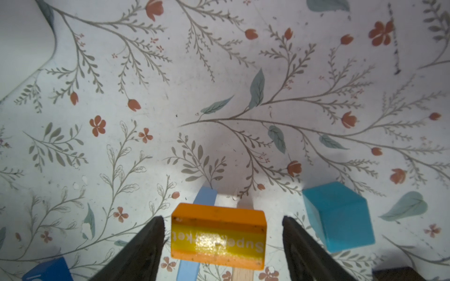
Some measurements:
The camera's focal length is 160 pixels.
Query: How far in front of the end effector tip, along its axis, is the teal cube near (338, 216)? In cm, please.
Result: Something like 0.5cm.
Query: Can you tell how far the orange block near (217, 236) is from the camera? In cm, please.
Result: Roughly 9.3cm from the viewpoint.
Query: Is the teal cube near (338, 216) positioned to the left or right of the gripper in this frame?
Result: For the teal cube near (338, 216), it's right.
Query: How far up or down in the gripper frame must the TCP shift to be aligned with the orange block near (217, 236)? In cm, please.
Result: A correction of 0.4cm down.
